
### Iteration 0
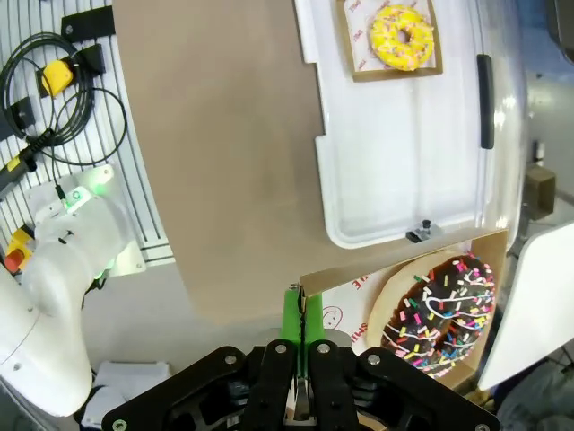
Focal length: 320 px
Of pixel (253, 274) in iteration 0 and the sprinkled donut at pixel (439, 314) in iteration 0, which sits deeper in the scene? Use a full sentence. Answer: Of pixel (253, 274) in iteration 0 and the sprinkled donut at pixel (439, 314) in iteration 0, the more distant from the viewpoint is pixel (253, 274) in iteration 0.
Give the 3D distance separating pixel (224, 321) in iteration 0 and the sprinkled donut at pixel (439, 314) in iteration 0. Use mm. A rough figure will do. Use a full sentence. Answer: Going straight from pixel (224, 321) in iteration 0 to the sprinkled donut at pixel (439, 314) in iteration 0 covers 449 mm.

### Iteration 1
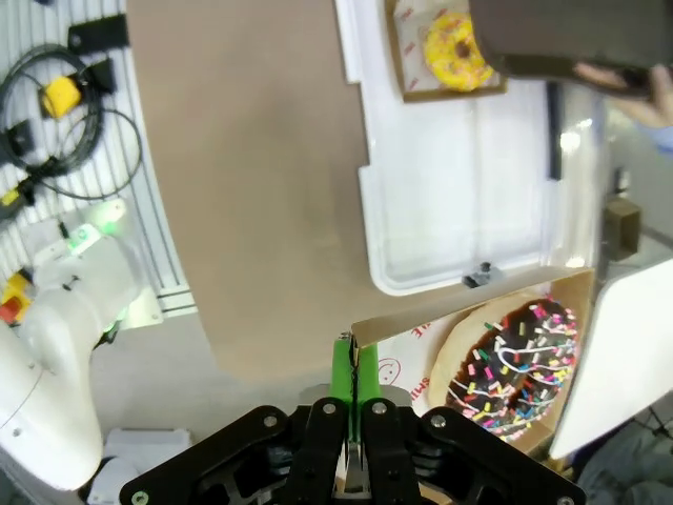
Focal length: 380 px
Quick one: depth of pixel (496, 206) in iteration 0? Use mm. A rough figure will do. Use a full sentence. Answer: Measured from the camera, pixel (496, 206) in iteration 0 is 309 mm away.
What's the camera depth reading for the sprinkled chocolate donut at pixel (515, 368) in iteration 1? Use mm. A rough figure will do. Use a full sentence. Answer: The sprinkled chocolate donut at pixel (515, 368) in iteration 1 is at a depth of 174 mm.
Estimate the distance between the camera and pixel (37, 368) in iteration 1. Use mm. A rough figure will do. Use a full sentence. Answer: Relative to the camera, pixel (37, 368) in iteration 1 sits at a depth of 294 mm.
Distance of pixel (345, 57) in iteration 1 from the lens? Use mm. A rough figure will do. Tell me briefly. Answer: The depth of pixel (345, 57) in iteration 1 is 378 mm.
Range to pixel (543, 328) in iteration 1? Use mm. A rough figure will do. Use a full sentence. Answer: From where the picture was taken, pixel (543, 328) in iteration 1 is about 174 mm away.
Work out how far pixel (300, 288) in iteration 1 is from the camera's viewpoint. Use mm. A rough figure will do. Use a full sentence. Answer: The distance between the lens and pixel (300, 288) in iteration 1 is 509 mm.
